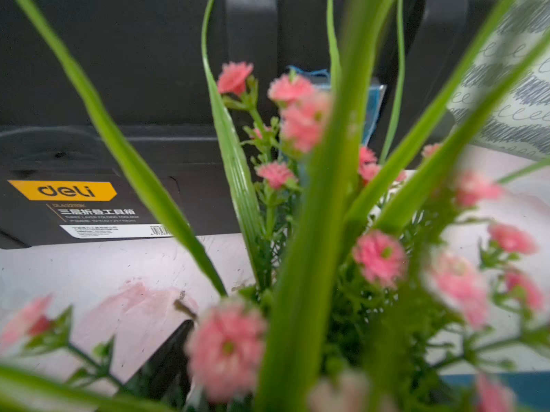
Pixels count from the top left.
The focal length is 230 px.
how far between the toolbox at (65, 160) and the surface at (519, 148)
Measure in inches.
19.8 in.
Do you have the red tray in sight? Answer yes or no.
No.
